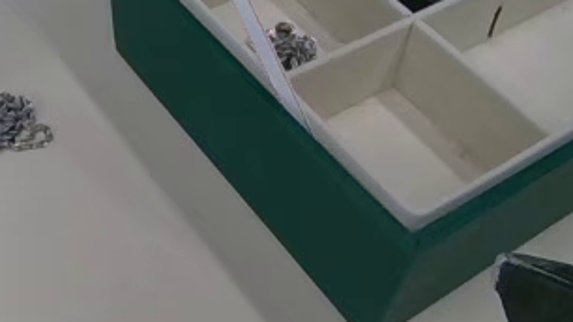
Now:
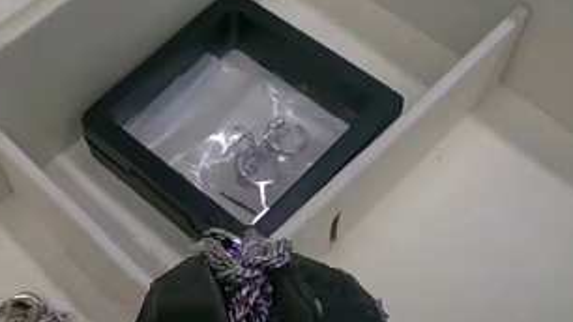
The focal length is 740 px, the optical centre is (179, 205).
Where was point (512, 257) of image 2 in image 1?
out of view
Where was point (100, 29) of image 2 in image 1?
out of view
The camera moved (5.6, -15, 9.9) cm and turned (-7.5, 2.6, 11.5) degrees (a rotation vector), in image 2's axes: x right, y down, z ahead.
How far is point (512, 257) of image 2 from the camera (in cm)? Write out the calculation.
In image 1: out of view, so can't triangulate
Depth ≈ 21.1 cm
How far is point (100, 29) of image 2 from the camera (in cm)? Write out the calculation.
In image 1: out of view, so can't triangulate
Depth ≈ 21.1 cm
